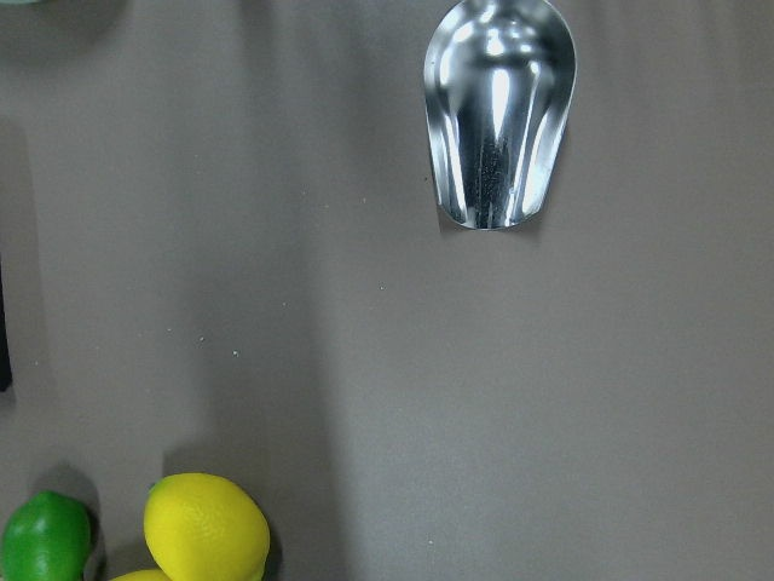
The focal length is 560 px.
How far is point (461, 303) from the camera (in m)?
0.393
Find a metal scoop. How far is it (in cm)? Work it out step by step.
Pixel: (501, 55)
Edges: (427, 114), (566, 114)
Size in the image = 566 − 427 = 139 px
Actual size ≈ 9.1 cm
Distance = focal length × actual size ÷ size in the image = 560 × 9.1 ÷ 139 = 36.7 cm
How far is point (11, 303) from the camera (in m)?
0.411
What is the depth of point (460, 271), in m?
0.393
